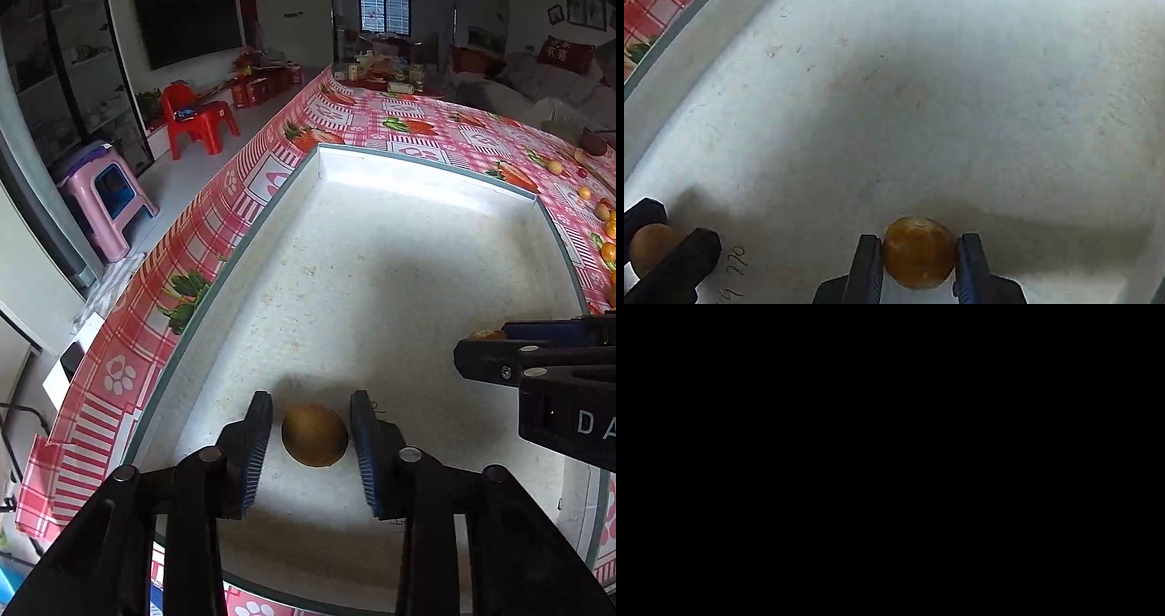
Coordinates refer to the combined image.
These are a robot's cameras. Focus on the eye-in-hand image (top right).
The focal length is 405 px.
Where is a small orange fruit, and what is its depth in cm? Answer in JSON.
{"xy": [920, 253], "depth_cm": 11.8}
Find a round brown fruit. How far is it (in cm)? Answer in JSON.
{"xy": [655, 247], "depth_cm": 12.4}
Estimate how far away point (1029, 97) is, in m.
0.15
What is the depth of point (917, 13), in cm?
16.9
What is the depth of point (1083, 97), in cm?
14.2
